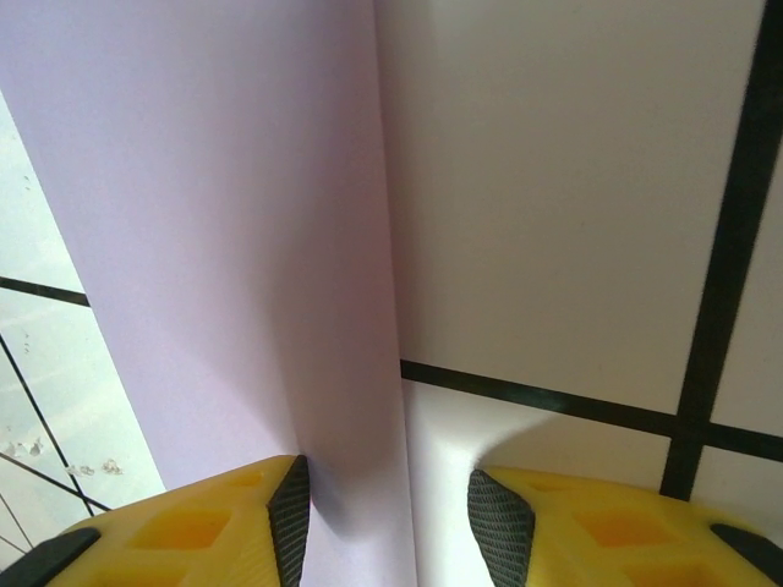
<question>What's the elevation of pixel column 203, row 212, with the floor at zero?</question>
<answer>0 mm</answer>
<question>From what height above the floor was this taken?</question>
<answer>56 mm</answer>
